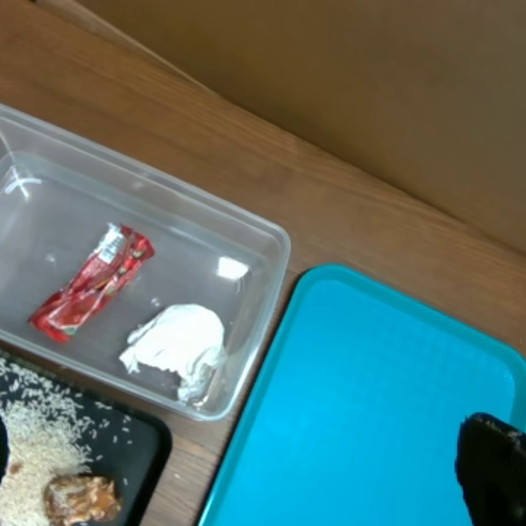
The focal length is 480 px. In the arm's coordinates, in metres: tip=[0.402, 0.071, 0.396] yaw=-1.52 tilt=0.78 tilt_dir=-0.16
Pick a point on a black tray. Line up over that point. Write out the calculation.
Black tray: at (130, 443)
Going straight down, the gripper lands at: (148, 416)
Offset right in the picture ≈ -0.015 m
Offset up in the picture ≈ -0.025 m
Picture right, in the arm's axes = (cos(yaw), sin(yaw)) = (cos(-1.52), sin(-1.52)) = (0.051, -0.999)
Picture up, in the arm's axes = (-sin(yaw), cos(yaw)) = (0.999, 0.051)
Move = offset right · picture right + offset up · picture up = -0.015 · (0.051, -0.999) + (-0.025) · (0.999, 0.051) = (-0.026, 0.014) m
Goal = tip + move = (0.402, 0.071) + (-0.026, 0.014) = (0.376, 0.085) m
Distance to move = √((-0.026)² + 0.014²) = 0.030 m
Lined up already (within 0.02 m)? 0.030 ≥ 0.02, so no
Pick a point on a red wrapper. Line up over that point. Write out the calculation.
Red wrapper: at (123, 250)
Going straight down, the gripper lands at: (148, 416)
Offset right in the picture ≈ -0.036 m
Offset up in the picture ≈ 0.159 m
Picture right, in the arm's axes = (cos(yaw), sin(yaw)) = (cos(-1.52), sin(-1.52)) = (0.051, -0.999)
Picture up, in the arm's axes = (-sin(yaw), cos(yaw)) = (0.999, 0.051)
Move = offset right · picture right + offset up · picture up = -0.036 · (0.051, -0.999) + 0.159 · (0.999, 0.051) = (0.157, 0.044) m
Goal = tip + move = (0.402, 0.071) + (0.157, 0.044) = (0.559, 0.115) m
Distance to move = √(0.157² + 0.044²) = 0.163 m
Lined up already (within 0.02 m)? 0.163 ≥ 0.02, so no
